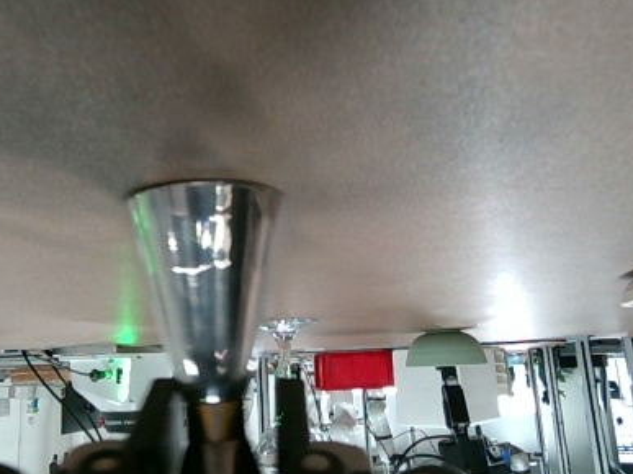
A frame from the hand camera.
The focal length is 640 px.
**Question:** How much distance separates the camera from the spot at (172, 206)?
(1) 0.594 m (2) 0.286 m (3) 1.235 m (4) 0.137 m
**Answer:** 4

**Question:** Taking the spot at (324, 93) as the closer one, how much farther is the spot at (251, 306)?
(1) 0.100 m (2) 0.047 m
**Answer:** 2

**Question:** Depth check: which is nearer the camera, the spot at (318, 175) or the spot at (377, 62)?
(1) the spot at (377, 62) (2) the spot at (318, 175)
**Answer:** 1

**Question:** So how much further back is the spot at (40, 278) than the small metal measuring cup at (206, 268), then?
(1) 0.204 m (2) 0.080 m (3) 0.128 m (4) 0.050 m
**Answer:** 3

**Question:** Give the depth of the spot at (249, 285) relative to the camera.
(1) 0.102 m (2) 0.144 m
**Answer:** 2

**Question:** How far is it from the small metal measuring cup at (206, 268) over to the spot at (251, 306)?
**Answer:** 0.014 m

